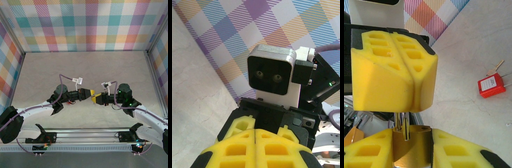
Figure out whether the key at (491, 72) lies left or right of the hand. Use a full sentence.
For alignment with the key at (491, 72), the direction of travel is right.
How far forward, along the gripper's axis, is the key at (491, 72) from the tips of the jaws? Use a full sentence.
The along-axis distance from the fingertips to the key at (491, 72) works out to 23.6 cm.
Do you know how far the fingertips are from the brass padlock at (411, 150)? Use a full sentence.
The straight-line distance between the gripper tips and the brass padlock at (411, 150) is 1.2 cm.
